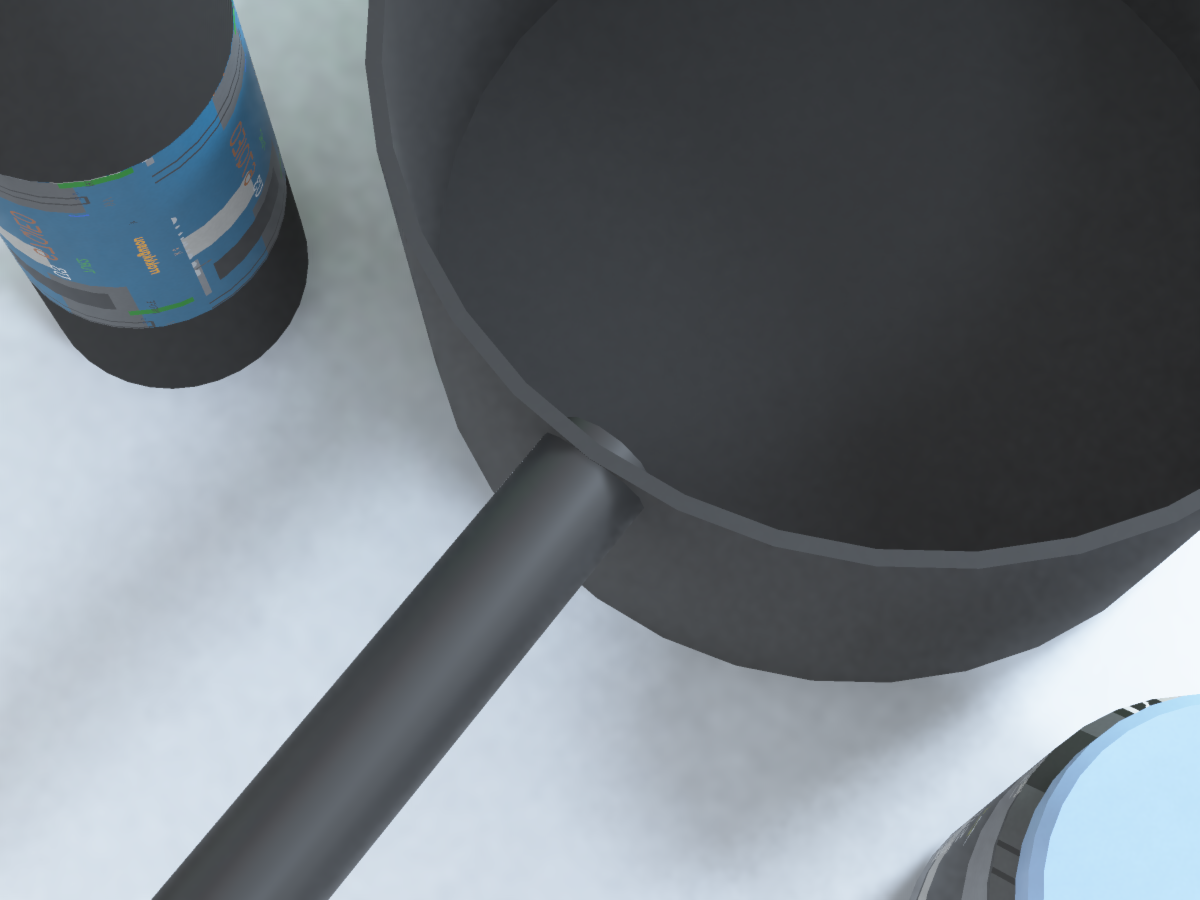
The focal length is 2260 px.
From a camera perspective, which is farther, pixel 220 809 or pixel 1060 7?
pixel 1060 7

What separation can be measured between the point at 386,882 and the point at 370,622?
0.185 ft

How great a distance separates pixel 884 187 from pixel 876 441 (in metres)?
0.061

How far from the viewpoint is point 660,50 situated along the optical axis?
531 millimetres

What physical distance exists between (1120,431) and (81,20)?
252 millimetres

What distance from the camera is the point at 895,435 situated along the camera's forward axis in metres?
0.503

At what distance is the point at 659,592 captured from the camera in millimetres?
453

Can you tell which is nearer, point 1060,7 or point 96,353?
point 96,353

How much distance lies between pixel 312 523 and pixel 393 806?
14.7cm

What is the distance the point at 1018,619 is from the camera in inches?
17.21

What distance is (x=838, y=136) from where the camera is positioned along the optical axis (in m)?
0.524

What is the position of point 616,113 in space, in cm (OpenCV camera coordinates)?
(0.4, -7.8, 52.6)

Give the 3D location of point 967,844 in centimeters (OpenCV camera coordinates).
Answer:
(6.6, 7.1, 40.8)

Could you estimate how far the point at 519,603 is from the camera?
37.5 centimetres

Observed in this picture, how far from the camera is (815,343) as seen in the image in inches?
20.06

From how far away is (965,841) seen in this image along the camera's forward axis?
414 mm

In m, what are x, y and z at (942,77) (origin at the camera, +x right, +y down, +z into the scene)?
(0.080, -0.087, 0.529)

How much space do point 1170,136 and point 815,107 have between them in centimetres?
8.3

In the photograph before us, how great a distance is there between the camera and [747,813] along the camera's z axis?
483mm

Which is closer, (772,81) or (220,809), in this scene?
(220,809)

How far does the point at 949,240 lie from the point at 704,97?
0.066 meters
